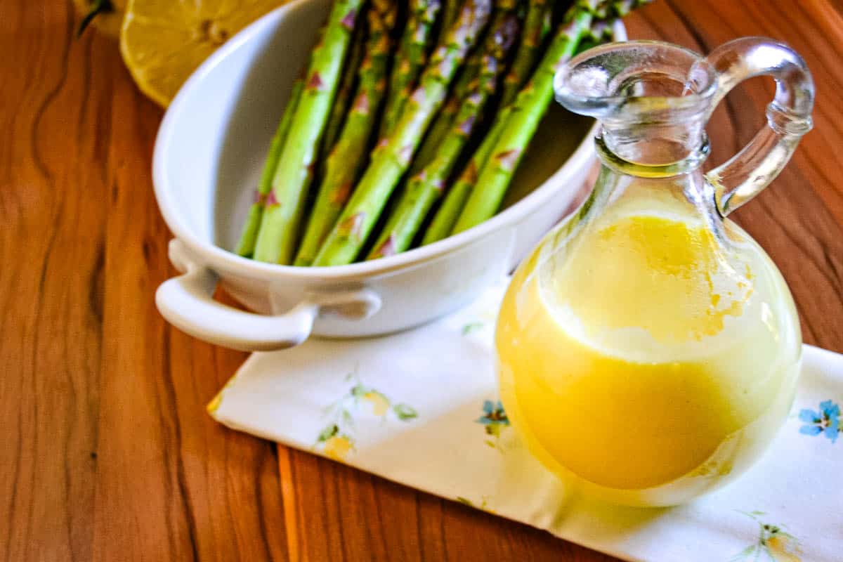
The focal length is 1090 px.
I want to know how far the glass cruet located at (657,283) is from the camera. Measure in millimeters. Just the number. 301
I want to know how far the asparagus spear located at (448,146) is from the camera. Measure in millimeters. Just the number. 434
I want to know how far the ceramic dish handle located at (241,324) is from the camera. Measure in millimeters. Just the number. 352
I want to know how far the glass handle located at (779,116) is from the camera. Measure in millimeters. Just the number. 285
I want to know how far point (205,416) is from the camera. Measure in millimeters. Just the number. 399
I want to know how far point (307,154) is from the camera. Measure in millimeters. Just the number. 446
